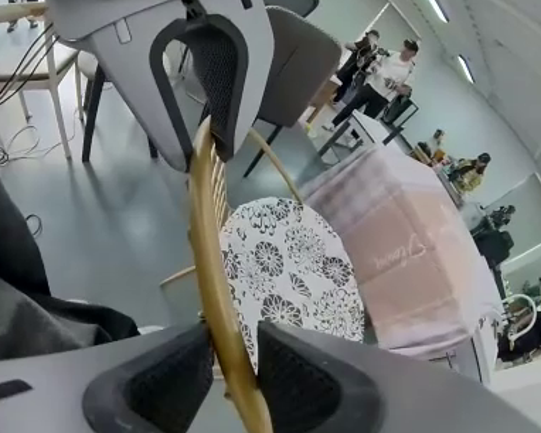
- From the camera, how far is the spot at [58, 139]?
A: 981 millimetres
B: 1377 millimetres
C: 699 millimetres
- C
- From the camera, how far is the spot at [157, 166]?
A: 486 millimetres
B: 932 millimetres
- B
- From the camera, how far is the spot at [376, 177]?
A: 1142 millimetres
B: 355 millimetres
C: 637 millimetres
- C
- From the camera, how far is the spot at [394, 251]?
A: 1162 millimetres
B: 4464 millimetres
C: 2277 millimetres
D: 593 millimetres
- D
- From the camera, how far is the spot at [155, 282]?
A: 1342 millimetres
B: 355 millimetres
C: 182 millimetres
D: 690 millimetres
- D
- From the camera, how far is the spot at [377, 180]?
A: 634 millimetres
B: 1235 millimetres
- A
